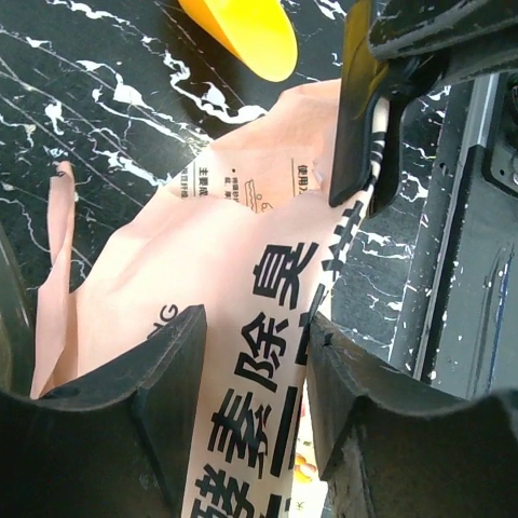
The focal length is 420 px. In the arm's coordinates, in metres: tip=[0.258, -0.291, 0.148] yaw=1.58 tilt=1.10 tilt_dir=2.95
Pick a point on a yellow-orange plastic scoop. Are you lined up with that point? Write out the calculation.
Yellow-orange plastic scoop: at (254, 29)
Spot straight below the gripper: (251, 317)
Gap right in the image ≈ 0.034 m
Gap up in the image ≈ 0.202 m
Image right, in the arm's axes = (cos(yaw), sin(yaw)) = (cos(1.58), sin(1.58)) = (-0.009, 1.000)
Image up, in the arm's axes = (-sin(yaw), cos(yaw)) = (-1.000, -0.009)
Move = gap right · image right + gap up · image up = 0.034 · (-0.009, 1.000) + 0.202 · (-1.000, -0.009) = (-0.202, 0.032) m
New position = tip + move = (0.258, -0.291) + (-0.202, 0.032) = (0.056, -0.259) m
Length of the move = √((-0.202)² + 0.032²) = 0.205 m
Lined up (within 0.02 m)? 0.205 ≥ 0.02, so no
